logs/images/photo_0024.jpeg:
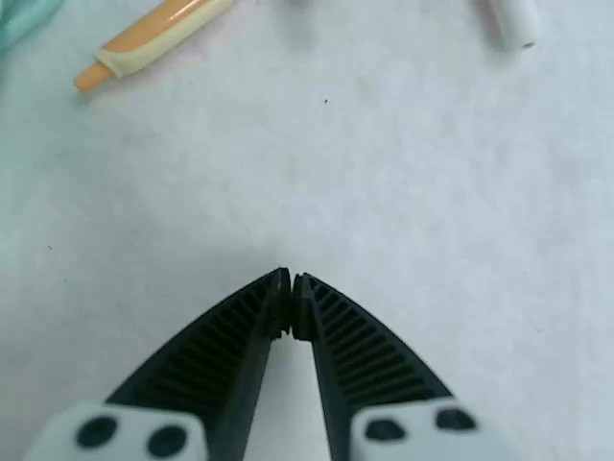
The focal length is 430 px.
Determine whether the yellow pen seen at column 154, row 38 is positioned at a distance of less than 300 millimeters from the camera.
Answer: Yes.
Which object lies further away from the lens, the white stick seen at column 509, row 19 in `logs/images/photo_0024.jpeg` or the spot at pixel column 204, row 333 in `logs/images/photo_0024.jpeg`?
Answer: The white stick seen at column 509, row 19 in `logs/images/photo_0024.jpeg`.
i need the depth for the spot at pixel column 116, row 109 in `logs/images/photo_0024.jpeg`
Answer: Approx. 152 millimeters.
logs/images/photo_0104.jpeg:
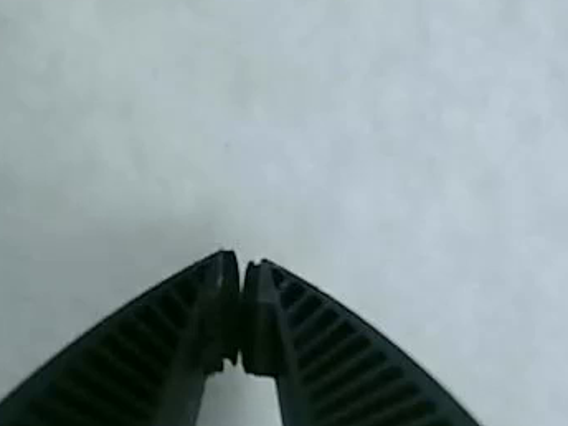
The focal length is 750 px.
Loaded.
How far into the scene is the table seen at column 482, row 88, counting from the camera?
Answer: Approx. 147 millimeters.
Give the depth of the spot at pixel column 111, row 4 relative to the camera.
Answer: Approx. 149 millimeters.
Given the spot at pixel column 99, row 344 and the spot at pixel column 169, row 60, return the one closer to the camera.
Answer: The spot at pixel column 99, row 344.
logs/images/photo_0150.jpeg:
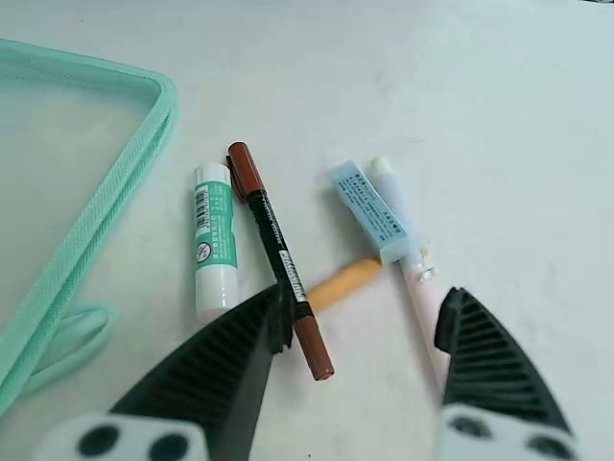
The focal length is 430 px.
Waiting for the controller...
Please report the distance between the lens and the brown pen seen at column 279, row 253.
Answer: Approx. 194 millimeters.
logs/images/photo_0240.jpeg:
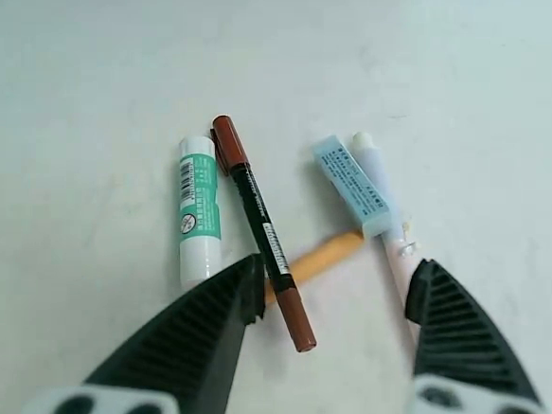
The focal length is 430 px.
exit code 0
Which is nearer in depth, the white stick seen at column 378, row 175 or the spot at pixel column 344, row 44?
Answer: The white stick seen at column 378, row 175.
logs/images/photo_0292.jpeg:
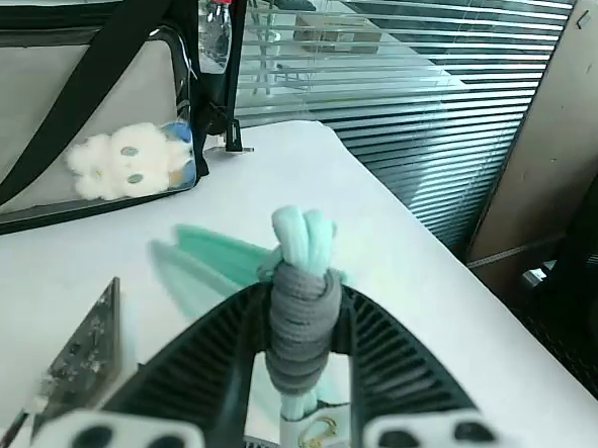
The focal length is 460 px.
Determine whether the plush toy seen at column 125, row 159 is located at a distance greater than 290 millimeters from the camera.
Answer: Yes.
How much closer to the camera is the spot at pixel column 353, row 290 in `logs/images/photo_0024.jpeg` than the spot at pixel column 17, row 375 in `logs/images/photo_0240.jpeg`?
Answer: 46 millimeters.
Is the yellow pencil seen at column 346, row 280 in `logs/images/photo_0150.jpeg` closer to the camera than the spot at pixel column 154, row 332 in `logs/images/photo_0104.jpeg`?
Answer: No.
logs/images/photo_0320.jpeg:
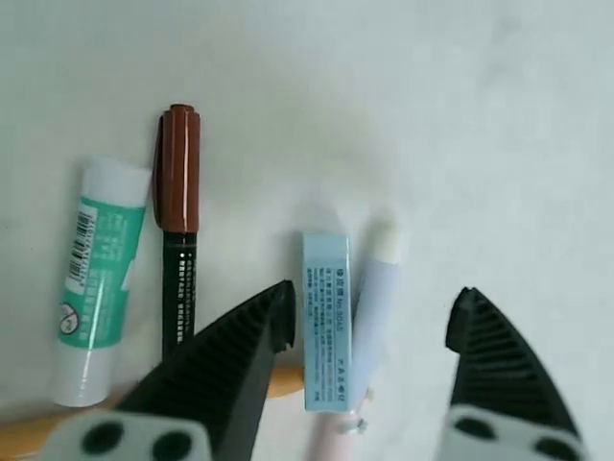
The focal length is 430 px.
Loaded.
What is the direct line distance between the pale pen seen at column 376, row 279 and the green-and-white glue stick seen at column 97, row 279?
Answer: Approx. 101 millimeters.
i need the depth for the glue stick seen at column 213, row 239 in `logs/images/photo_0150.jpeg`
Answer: Approx. 195 millimeters.
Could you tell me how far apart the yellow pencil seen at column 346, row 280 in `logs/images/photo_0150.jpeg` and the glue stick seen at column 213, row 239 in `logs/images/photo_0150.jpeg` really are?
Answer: Approx. 62 millimeters.
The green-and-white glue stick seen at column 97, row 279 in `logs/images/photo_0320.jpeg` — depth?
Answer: Approx. 139 millimeters.
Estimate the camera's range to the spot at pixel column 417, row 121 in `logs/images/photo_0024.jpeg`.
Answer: Approx. 144 millimeters.
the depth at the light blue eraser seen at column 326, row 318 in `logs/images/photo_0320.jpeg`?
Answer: Approx. 149 millimeters.
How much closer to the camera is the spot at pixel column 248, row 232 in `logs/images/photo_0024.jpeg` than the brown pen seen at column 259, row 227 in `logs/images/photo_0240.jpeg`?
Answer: 49 millimeters.
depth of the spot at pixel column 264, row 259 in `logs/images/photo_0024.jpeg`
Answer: Approx. 143 millimeters.
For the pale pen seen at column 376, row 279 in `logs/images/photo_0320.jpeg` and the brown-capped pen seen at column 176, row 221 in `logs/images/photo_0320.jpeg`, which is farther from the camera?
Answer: The pale pen.
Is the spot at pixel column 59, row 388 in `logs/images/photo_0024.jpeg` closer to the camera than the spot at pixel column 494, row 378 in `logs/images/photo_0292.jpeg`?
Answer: Yes.
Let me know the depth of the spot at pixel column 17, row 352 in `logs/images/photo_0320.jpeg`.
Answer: Approx. 164 millimeters.
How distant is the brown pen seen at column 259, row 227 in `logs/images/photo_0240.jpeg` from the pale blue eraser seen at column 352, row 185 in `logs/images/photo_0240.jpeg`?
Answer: Approx. 47 millimeters.
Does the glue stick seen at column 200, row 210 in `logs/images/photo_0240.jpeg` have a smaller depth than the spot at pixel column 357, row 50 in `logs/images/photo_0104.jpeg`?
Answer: No.
